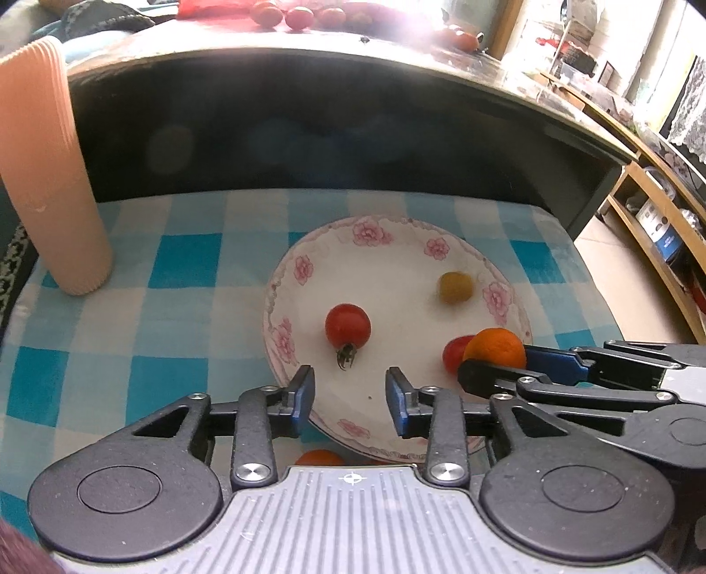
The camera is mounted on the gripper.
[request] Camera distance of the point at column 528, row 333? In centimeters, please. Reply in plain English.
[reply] The z-distance from the camera to the point at column 528, row 333 is 21.0 cm.
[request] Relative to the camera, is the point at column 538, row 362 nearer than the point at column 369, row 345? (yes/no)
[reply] Yes.
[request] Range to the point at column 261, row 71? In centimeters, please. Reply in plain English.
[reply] The point at column 261, row 71 appears at a camera distance of 18.9 cm.
